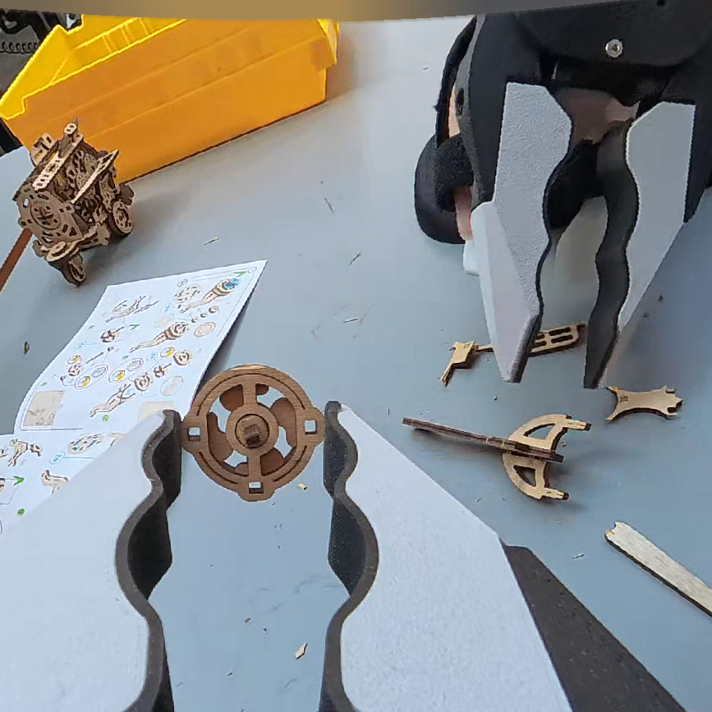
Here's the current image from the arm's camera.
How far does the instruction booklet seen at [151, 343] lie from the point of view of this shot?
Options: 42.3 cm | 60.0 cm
42.3 cm
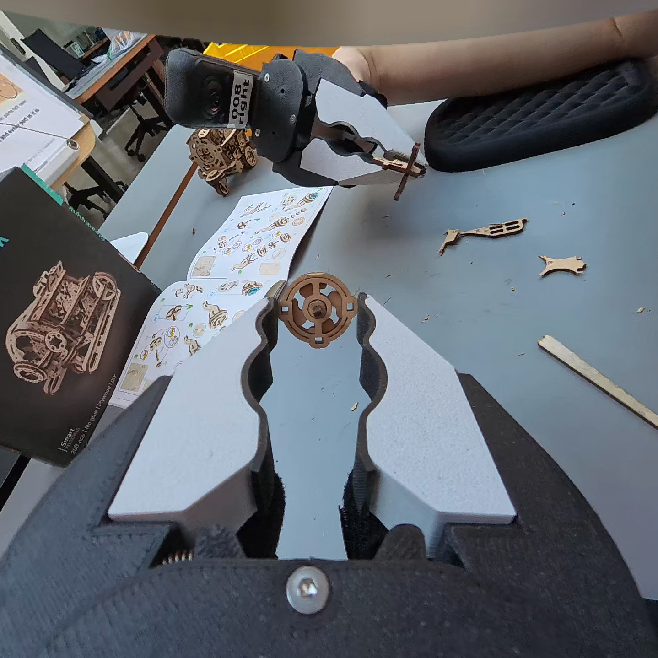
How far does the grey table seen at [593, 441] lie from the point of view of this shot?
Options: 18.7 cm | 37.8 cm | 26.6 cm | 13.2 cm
18.7 cm
